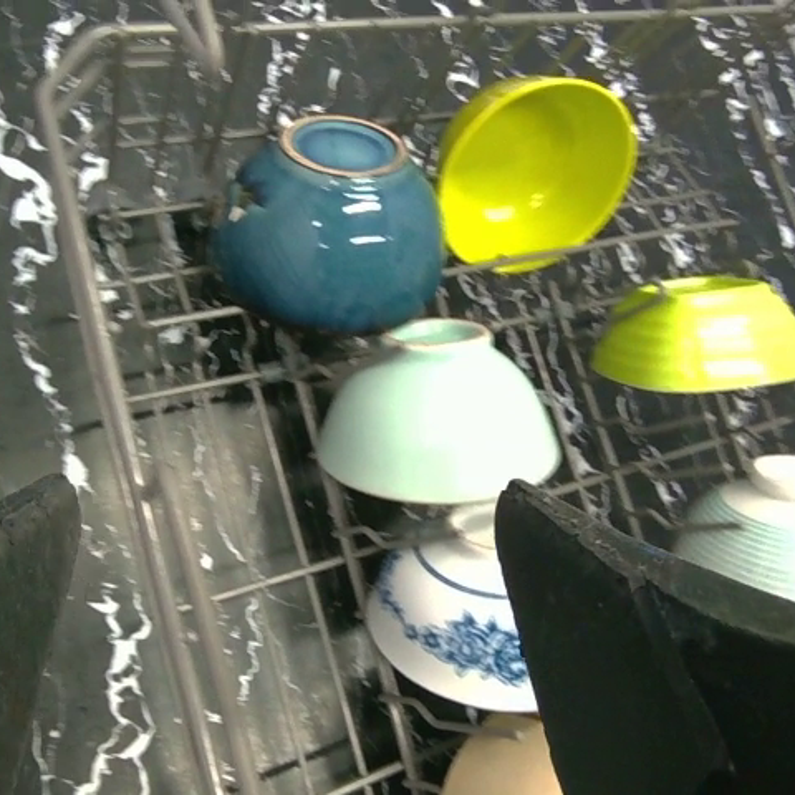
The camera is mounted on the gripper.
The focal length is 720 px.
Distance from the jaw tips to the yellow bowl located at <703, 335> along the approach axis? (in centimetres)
around 18.2 centimetres

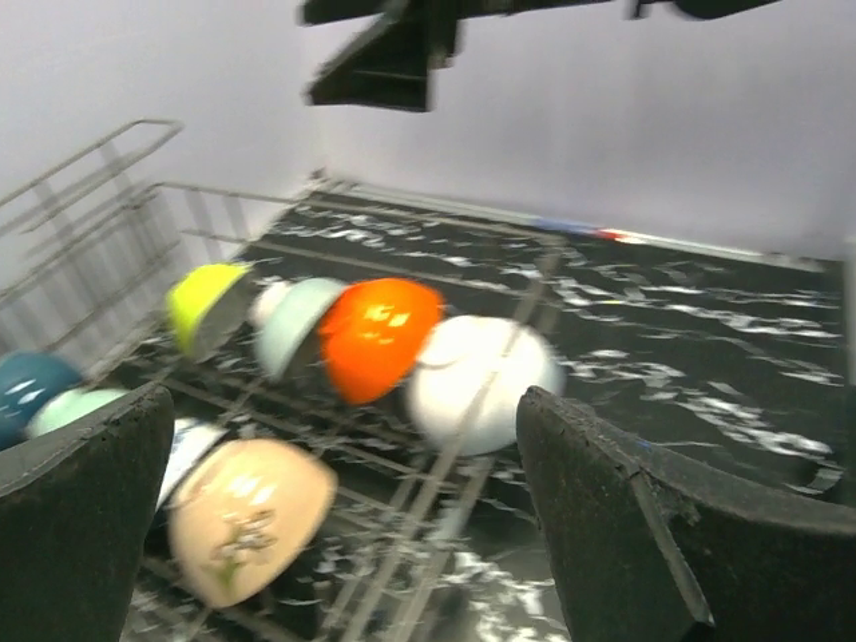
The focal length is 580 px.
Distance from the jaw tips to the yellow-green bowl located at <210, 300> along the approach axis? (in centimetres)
around 29.0 centimetres

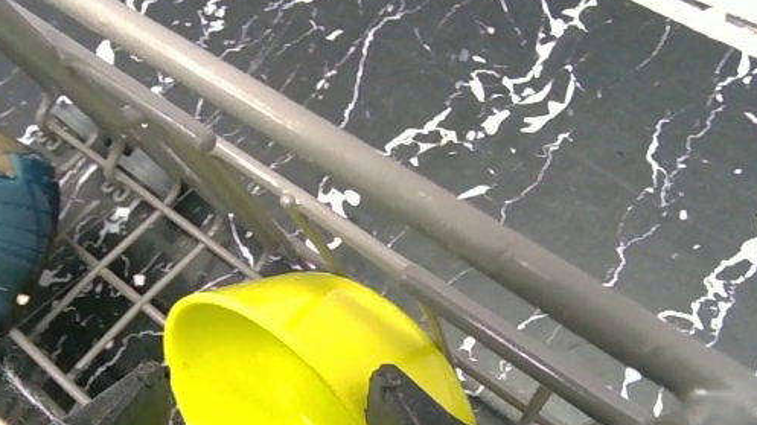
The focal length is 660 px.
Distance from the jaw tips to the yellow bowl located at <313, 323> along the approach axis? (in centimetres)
around 2.3 centimetres

